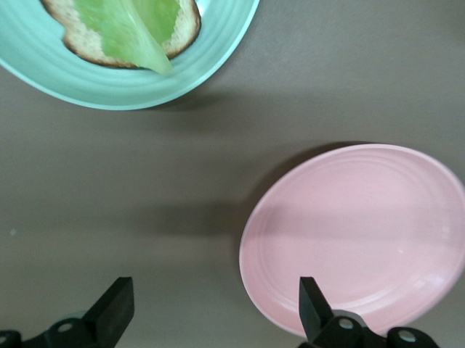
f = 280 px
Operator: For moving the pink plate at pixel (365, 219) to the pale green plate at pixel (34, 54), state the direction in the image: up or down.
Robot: up
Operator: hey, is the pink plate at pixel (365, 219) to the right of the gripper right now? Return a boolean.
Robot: true
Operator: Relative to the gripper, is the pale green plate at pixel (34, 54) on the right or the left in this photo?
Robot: left
